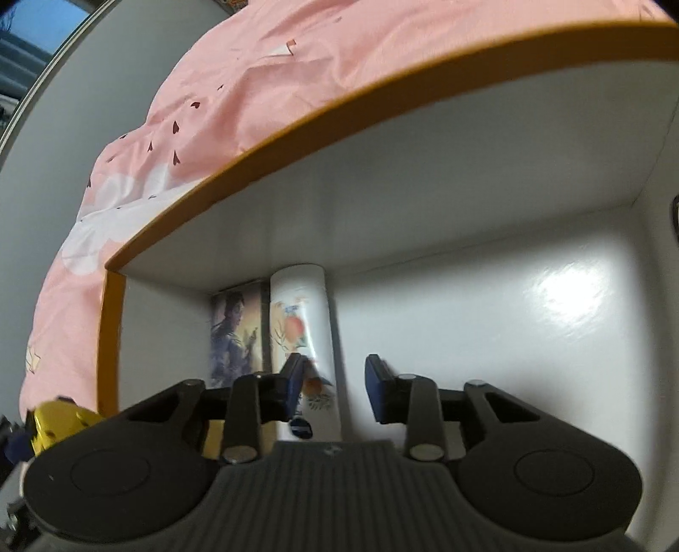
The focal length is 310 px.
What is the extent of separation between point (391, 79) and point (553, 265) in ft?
0.403

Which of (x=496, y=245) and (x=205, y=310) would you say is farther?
(x=205, y=310)

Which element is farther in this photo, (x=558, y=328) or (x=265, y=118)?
(x=265, y=118)

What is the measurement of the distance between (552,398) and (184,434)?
15.2 centimetres

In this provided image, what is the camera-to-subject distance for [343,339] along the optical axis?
185 mm

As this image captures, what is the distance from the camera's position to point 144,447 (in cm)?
4.9

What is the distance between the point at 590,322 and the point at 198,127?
0.315m

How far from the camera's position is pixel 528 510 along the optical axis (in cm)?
3.3

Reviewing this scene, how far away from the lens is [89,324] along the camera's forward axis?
7.69 inches

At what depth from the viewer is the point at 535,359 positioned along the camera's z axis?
0.128 metres

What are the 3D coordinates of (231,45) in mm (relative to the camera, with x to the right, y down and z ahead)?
(-145, -331, 331)

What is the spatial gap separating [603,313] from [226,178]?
0.568 feet

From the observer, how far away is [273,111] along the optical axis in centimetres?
21.5

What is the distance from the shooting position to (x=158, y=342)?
7.00 inches

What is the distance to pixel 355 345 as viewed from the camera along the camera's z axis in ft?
0.589

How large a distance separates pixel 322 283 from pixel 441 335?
71 millimetres

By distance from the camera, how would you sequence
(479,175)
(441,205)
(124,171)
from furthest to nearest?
1. (124,171)
2. (441,205)
3. (479,175)

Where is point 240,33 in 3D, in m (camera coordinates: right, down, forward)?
(-0.134, -0.356, 0.330)

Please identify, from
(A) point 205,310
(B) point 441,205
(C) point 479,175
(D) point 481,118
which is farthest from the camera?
(A) point 205,310

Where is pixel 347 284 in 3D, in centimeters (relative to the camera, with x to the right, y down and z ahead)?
(0.7, 0.0, 19.0)

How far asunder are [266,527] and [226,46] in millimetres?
500

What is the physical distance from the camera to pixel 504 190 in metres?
0.106

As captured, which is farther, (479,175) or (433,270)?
(433,270)
